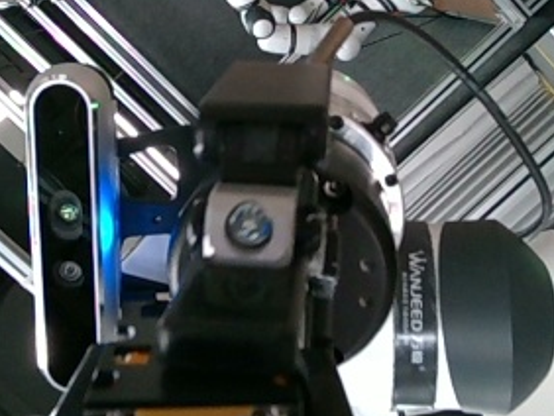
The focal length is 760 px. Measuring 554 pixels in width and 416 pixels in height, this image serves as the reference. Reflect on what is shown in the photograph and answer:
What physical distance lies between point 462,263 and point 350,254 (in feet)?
0.43

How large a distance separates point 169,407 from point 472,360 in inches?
10.43

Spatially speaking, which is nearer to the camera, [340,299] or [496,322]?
[340,299]

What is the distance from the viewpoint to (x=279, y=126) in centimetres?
16.1

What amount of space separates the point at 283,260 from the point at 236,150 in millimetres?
27

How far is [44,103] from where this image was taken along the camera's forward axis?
0.25m

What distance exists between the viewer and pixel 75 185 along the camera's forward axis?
259 mm

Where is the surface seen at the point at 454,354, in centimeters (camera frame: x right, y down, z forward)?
(8.2, 6.7, 36.1)

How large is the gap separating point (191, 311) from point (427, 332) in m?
0.24

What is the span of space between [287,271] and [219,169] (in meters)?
0.03

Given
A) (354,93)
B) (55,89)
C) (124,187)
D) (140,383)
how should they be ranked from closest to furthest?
(140,383)
(55,89)
(124,187)
(354,93)

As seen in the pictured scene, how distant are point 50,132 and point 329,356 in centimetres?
14.2

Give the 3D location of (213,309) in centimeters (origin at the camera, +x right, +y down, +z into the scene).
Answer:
(-1.1, 1.7, 13.7)

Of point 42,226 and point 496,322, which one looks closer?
point 42,226

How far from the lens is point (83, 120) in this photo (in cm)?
25.3

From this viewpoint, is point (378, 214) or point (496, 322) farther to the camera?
point (496, 322)

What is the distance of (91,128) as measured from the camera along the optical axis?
246 mm

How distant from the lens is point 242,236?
0.15m

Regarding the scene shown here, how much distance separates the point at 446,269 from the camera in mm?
368

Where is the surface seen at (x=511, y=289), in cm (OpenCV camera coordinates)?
(10.8, 3.7, 35.9)

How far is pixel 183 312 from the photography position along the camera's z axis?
136 mm

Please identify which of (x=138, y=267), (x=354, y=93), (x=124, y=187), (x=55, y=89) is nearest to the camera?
(x=55, y=89)

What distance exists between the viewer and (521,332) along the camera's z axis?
14.01 inches
